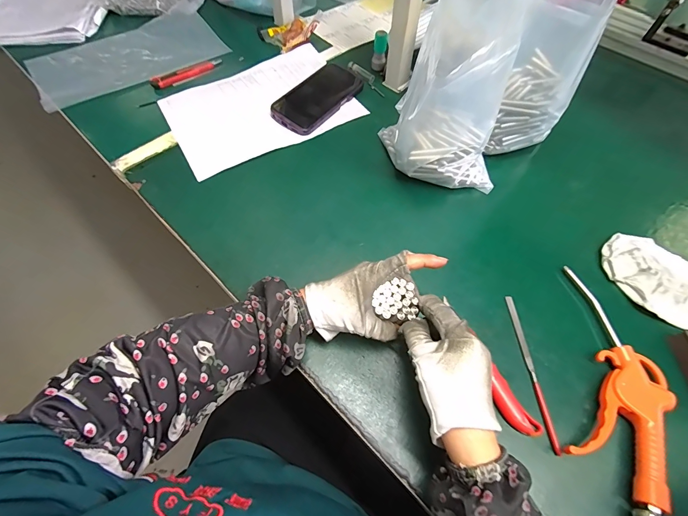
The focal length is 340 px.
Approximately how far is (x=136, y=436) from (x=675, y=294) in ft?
1.877

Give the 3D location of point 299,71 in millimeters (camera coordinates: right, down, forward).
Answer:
(-81, -340, 621)

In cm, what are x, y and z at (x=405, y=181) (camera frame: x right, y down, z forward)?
(8.9, -11.1, 49.5)

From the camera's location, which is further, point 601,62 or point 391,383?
point 601,62

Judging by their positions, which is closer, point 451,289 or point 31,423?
point 31,423

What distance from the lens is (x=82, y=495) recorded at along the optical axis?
7.64 inches

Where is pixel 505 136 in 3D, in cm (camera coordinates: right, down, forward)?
(22.7, -17.2, 47.8)

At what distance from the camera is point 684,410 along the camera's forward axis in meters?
0.356

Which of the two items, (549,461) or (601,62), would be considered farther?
(601,62)

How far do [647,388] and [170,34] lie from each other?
0.960 meters

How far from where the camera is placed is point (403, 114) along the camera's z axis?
0.458 meters

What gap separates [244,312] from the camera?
320 mm

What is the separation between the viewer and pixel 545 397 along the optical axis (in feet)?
1.113

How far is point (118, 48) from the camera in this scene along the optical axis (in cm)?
66.8

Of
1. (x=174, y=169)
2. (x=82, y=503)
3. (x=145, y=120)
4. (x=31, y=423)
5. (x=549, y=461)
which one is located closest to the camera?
(x=82, y=503)

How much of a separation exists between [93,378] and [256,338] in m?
0.124

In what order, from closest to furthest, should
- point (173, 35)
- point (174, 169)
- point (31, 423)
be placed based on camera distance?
1. point (31, 423)
2. point (174, 169)
3. point (173, 35)

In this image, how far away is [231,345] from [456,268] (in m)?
0.275

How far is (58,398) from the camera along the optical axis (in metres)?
0.226

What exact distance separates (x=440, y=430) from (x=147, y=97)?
2.241 feet

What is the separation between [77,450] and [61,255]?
2.047 m

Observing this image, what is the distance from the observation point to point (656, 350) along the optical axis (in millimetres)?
377

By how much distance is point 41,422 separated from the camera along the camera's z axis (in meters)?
0.216
